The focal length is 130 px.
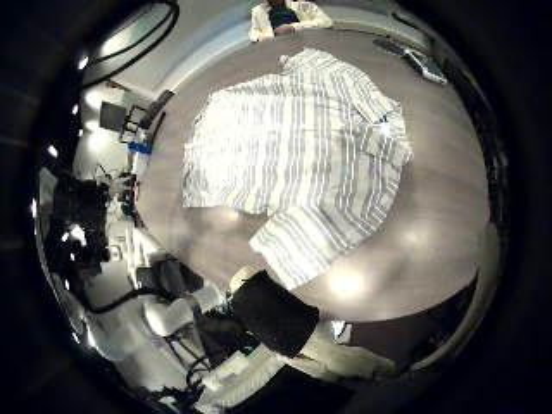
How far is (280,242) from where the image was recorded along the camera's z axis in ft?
0.938

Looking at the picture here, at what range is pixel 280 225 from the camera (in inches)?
11.00

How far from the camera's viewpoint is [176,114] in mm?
633

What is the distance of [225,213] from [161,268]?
1.615 m

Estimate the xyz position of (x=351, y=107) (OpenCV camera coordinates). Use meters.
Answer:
(0.187, -0.225, 0.229)

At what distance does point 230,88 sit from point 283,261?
660mm

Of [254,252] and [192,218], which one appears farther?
[192,218]

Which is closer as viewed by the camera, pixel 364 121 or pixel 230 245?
pixel 364 121

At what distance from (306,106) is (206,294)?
728mm

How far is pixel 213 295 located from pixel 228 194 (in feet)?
1.432

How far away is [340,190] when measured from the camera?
9.56 inches

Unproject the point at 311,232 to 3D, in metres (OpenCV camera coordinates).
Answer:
(0.083, 0.059, 0.258)

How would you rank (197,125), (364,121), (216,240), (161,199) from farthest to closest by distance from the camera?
(161,199) > (197,125) > (216,240) > (364,121)

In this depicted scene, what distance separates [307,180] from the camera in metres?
0.269

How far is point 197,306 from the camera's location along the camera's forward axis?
1.176 ft

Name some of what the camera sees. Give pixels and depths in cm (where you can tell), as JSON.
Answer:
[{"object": "wooden table", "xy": [406, 242]}, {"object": "striped short-sleeved shirt", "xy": [294, 149], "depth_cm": 28.6}]

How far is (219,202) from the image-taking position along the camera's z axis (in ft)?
1.153

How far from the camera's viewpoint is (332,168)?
0.832ft
